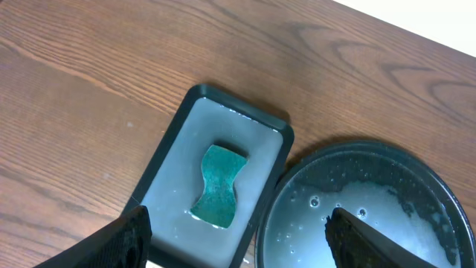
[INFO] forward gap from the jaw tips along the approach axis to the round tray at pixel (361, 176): 27.2 centimetres
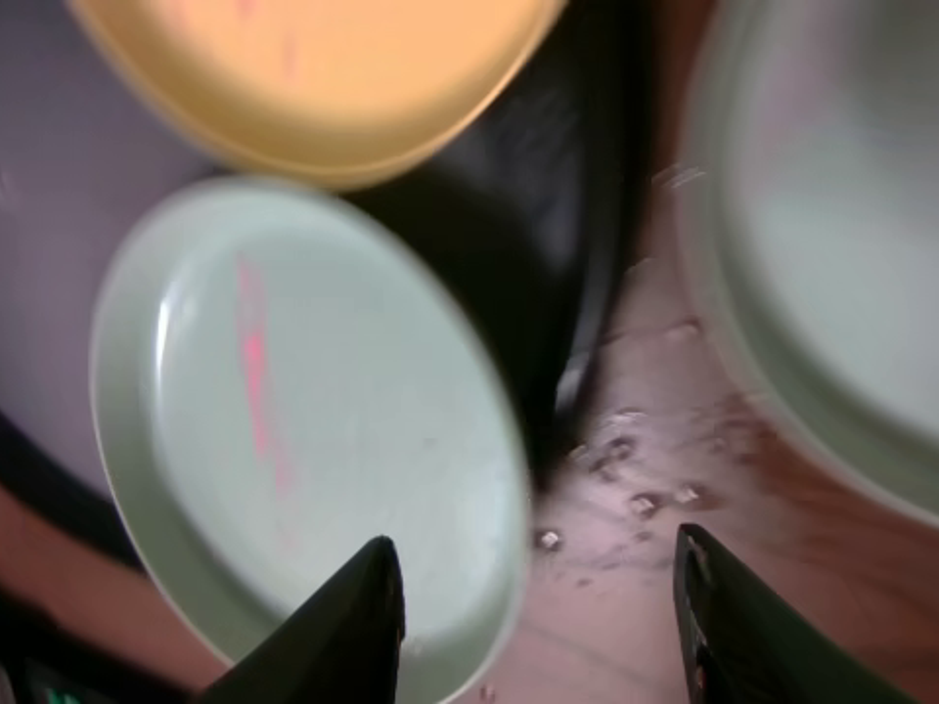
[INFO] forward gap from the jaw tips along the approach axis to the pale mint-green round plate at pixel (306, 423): 13.5 centimetres
